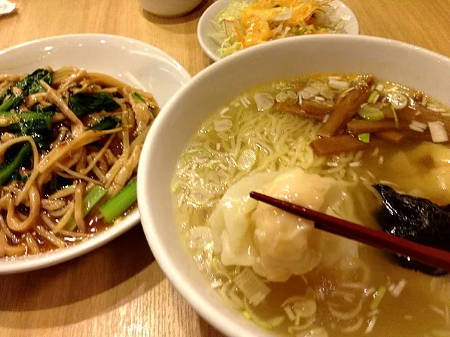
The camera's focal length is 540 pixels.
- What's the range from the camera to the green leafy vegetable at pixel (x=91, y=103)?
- 450 mm
